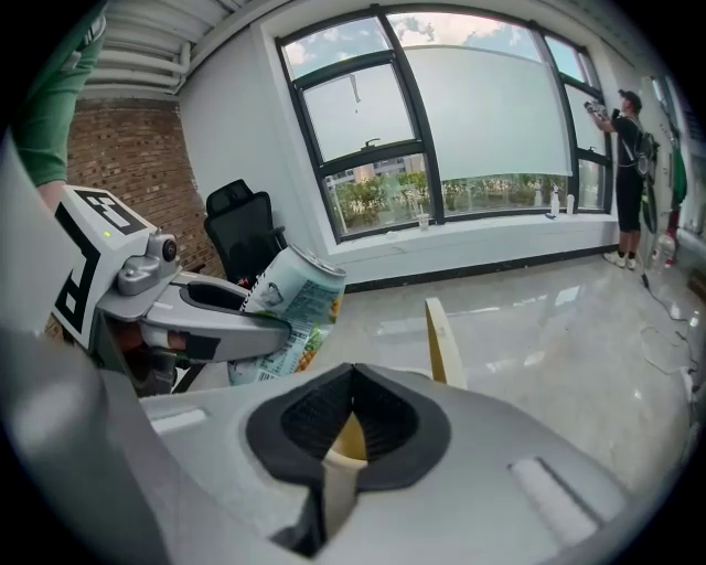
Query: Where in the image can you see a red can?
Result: Not in view
